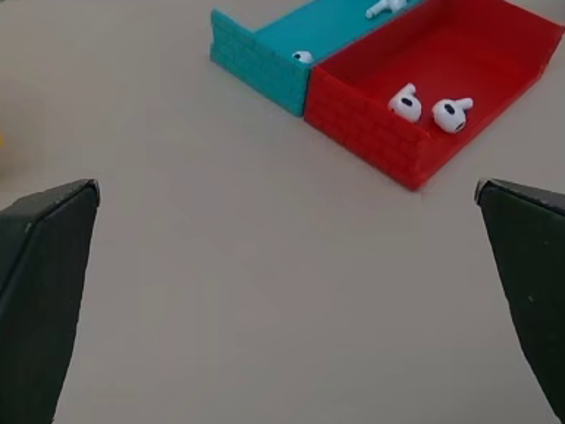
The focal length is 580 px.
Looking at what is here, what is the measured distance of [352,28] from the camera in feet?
1.180

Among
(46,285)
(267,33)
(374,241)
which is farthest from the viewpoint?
(267,33)

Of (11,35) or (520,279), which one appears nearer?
(520,279)

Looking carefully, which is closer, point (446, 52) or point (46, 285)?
point (46, 285)

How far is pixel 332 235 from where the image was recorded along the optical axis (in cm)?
25.7

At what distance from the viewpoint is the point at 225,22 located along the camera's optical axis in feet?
1.001

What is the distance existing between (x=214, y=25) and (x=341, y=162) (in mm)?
106

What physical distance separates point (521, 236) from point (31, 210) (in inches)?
2.88

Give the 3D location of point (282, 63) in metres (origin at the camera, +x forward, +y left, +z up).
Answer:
(0.292, 0.000, 0.076)

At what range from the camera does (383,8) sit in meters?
0.370

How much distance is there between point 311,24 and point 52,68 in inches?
6.34

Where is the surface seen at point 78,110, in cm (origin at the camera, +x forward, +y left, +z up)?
(29.1, 10.7, 5.3)

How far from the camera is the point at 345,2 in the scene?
0.381 meters

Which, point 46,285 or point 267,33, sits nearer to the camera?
point 46,285

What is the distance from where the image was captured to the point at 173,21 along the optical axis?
0.353 metres

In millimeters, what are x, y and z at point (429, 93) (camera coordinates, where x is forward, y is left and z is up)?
(329, -83, 68)

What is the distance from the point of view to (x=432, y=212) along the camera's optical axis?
0.893ft

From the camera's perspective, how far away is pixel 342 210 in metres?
0.267

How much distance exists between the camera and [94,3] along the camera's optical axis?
1.179 feet

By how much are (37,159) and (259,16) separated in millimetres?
175

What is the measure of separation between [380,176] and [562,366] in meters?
0.205

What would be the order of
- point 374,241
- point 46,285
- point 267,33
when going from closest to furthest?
point 46,285, point 374,241, point 267,33

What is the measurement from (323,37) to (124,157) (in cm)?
15.3
